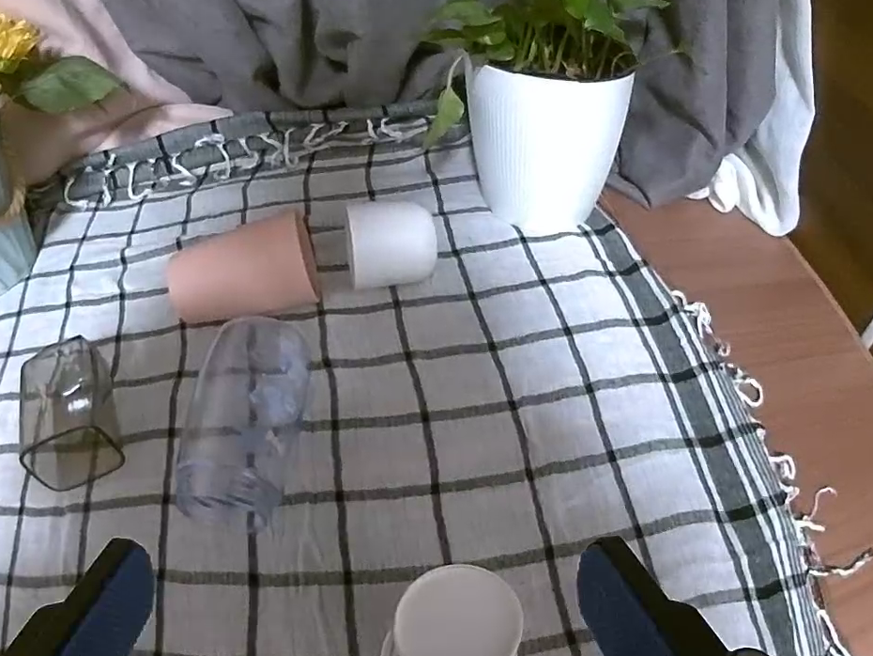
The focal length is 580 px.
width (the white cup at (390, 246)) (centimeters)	6.9
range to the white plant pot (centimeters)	41.8
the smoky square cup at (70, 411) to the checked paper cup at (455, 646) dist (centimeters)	28.0
